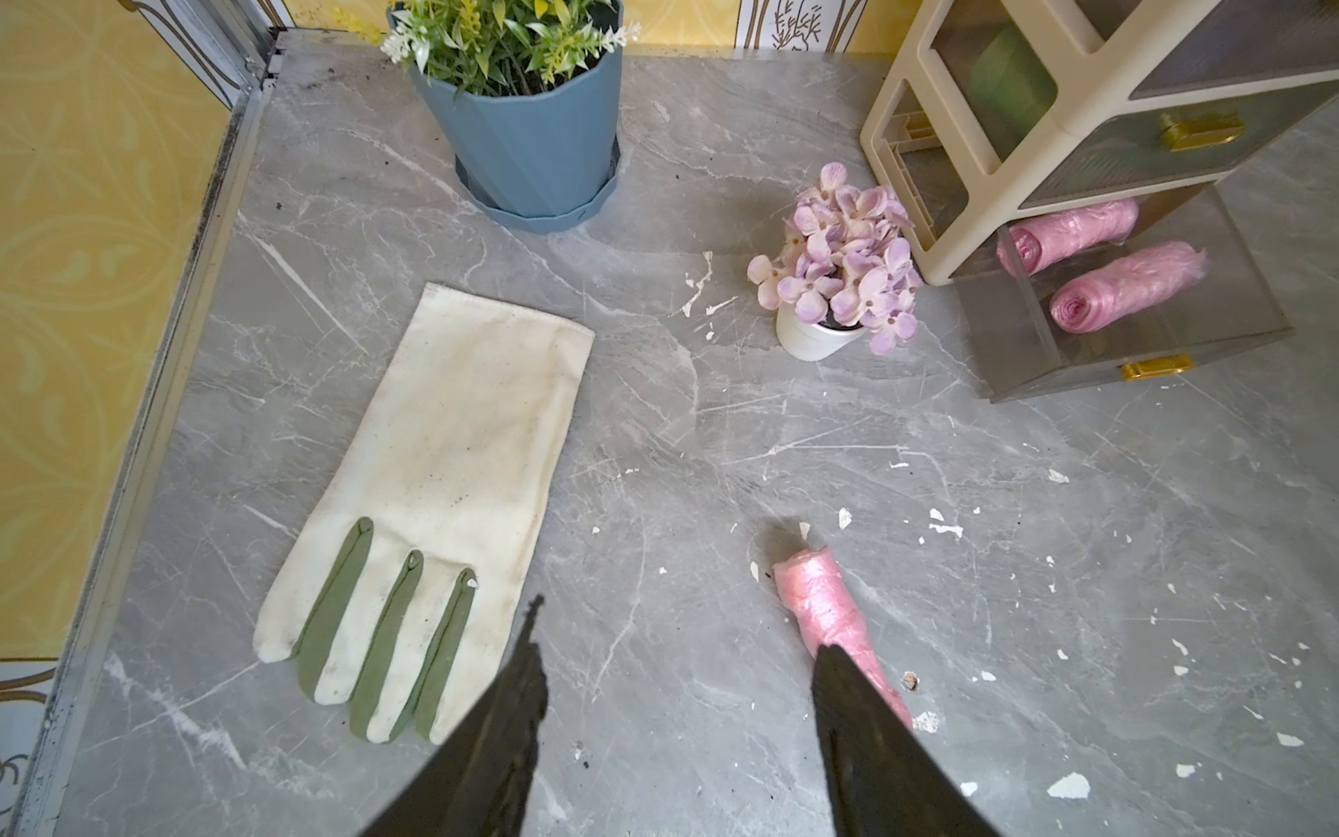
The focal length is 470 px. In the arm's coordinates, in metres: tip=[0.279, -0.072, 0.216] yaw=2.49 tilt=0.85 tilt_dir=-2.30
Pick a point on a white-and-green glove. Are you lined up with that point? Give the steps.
White-and-green glove: pixel (392, 612)
Where the gripper would land if it went straight down: (645, 625)
Offset right in the picture ≈ -0.147 m
Offset up in the picture ≈ 0.008 m
Picture right, in the arm's axes = (cos(yaw), sin(yaw)) = (cos(2.49), sin(2.49)) = (-0.795, 0.606)
Picture up, in the arm's axes = (-sin(yaw), cos(yaw)) = (-0.606, -0.795)
Move = offset right * picture right + offset up * picture up = -0.147 * (-0.795, 0.606) + 0.008 * (-0.606, -0.795) = (0.112, -0.095) m
New position = tip + move = (0.279, -0.072) + (0.112, -0.095) = (0.391, -0.167) m
Length of the move = sqrt(0.112^2 + (-0.095)^2) = 0.147 m
Lined up (within 0.02 m)? 0.147 >= 0.02, so no
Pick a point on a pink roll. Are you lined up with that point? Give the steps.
Pink roll: pixel (1141, 280)
Where the gripper would land if it went straight down: (645, 625)
Offset right in the picture ≈ 0.347 m
Offset up in the picture ≈ 0.211 m
Picture right, in the arm's axes = (cos(yaw), sin(yaw)) = (cos(2.49), sin(2.49)) = (-0.795, 0.606)
Picture up, in the arm's axes = (-sin(yaw), cos(yaw)) = (-0.606, -0.795)
Move = offset right * picture right + offset up * picture up = 0.347 * (-0.795, 0.606) + 0.211 * (-0.606, -0.795) = (-0.404, 0.043) m
New position = tip + move = (0.279, -0.072) + (-0.404, 0.043) = (-0.125, -0.029) m
Length of the move = sqrt((-0.404)^2 + 0.043^2) = 0.406 m
Lined up (within 0.02 m)? 0.406 >= 0.02, so no
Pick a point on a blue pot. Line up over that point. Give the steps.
Blue pot: pixel (537, 146)
Where the gripper would land if it went straight down: (645, 625)
Offset right in the picture ≈ -0.074 m
Offset up in the picture ≈ 0.258 m
Picture right, in the arm's axes = (cos(yaw), sin(yaw)) = (cos(2.49), sin(2.49)) = (-0.795, 0.606)
Picture up, in the arm's axes = (-sin(yaw), cos(yaw)) = (-0.606, -0.795)
Move = offset right * picture right + offset up * picture up = -0.074 * (-0.795, 0.606) + 0.258 * (-0.606, -0.795) = (-0.098, -0.250) m
New position = tip + move = (0.279, -0.072) + (-0.098, -0.250) = (0.181, -0.322) m
Length of the move = sqrt((-0.098)^2 + (-0.250)^2) = 0.269 m
Lined up before the move (within 0.02 m)? 0.269 >= 0.02, so no
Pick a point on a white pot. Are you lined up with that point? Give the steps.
White pot: pixel (811, 341)
Where the gripper would land if it went straight down: (645, 625)
Offset right in the picture ≈ 0.111 m
Offset up in the picture ≈ 0.170 m
Picture right, in the arm's axes = (cos(yaw), sin(yaw)) = (cos(2.49), sin(2.49)) = (-0.795, 0.606)
Picture up, in the arm's axes = (-sin(yaw), cos(yaw)) = (-0.606, -0.795)
Move = offset right * picture right + offset up * picture up = 0.111 * (-0.795, 0.606) + 0.170 * (-0.606, -0.795) = (-0.191, -0.068) m
New position = tip + move = (0.279, -0.072) + (-0.191, -0.068) = (0.088, -0.140) m
Length of the move = sqrt((-0.191)^2 + (-0.068)^2) = 0.203 m
Lined up (within 0.02 m)? 0.203 >= 0.02, so no
